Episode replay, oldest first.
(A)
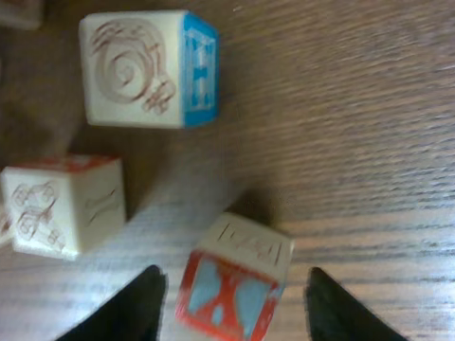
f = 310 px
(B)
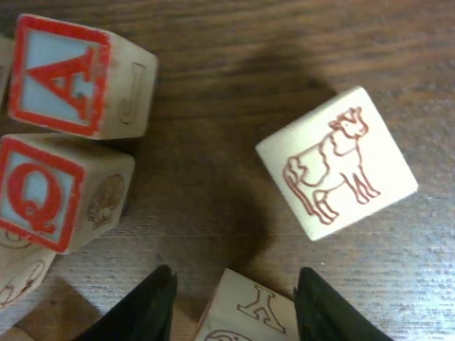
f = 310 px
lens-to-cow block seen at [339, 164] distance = 80 millimeters
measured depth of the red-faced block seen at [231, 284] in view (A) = 98 millimeters
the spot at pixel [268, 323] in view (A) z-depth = 99 millimeters
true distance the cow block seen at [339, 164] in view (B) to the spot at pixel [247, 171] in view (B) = 43 millimeters
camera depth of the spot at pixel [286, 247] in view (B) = 119 millimeters
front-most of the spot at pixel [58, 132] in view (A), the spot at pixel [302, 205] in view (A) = The spot at pixel [302, 205] in view (A)
